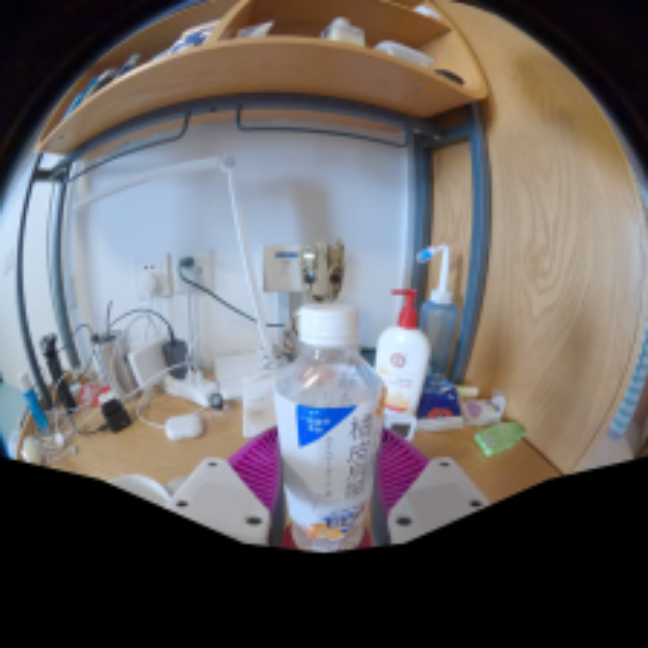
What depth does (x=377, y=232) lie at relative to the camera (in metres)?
0.51

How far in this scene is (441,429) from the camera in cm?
32.3

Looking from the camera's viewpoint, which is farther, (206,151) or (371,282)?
(371,282)

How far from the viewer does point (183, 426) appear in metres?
0.29

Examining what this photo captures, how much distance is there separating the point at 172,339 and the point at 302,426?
375 millimetres

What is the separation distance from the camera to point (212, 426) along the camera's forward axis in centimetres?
32.7

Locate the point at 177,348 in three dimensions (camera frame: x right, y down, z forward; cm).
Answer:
(-24.9, 4.4, 37.3)

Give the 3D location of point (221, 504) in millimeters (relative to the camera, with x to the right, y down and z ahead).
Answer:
(-35, 62, 63)

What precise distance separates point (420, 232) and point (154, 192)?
1.818 feet

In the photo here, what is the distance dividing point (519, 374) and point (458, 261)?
236 millimetres

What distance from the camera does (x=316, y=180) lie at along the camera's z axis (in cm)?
44.2

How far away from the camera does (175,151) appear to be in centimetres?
33.6

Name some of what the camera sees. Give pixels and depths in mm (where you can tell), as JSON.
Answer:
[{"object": "wall socket", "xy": [192, 273], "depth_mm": 425}, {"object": "clear water bottle", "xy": [331, 435]}, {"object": "wooden shelf", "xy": [276, 82]}, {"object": "worktop", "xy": [175, 464], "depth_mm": 245}, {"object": "white pump dispenser", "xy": [403, 363], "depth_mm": 323}]

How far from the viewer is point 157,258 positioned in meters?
0.40

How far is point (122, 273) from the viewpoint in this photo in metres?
0.38

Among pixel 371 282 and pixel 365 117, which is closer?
pixel 365 117

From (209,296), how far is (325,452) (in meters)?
0.44

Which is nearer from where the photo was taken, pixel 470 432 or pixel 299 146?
pixel 470 432
